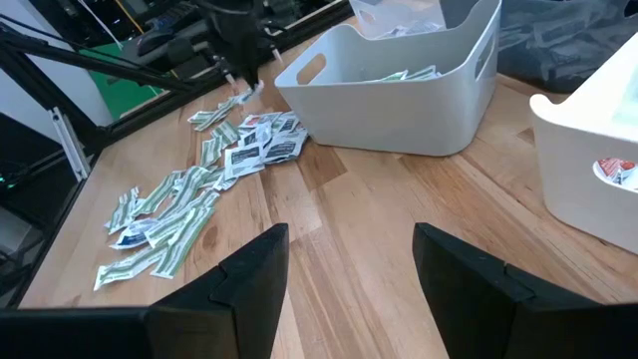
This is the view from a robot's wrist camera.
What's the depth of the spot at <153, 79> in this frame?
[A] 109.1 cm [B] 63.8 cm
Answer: [B]
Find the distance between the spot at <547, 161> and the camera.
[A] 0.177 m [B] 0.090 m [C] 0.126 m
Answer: [A]
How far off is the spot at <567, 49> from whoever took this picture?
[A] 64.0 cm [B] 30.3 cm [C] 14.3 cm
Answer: [B]
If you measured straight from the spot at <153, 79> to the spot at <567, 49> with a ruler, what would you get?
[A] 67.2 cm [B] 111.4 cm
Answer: [A]
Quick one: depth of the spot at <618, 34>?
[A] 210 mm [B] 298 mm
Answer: [B]
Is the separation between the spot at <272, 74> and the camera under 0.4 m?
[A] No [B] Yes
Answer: [A]
